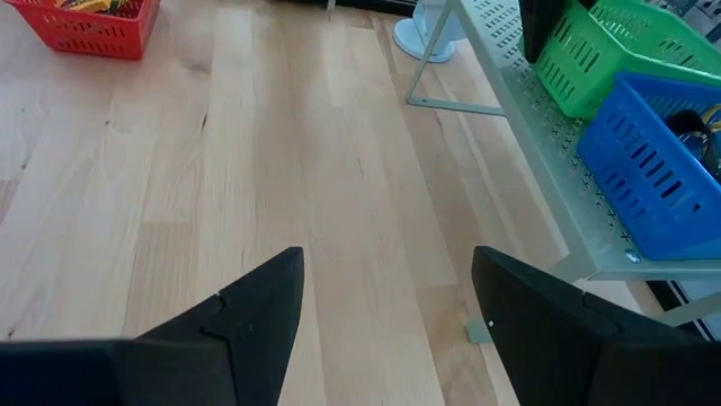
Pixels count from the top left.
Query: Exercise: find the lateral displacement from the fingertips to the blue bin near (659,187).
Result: right 15.5cm
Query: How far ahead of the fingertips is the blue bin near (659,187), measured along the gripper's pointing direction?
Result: 9.5cm
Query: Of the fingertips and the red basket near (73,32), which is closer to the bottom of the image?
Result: the fingertips
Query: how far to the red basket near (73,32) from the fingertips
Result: 44.7cm
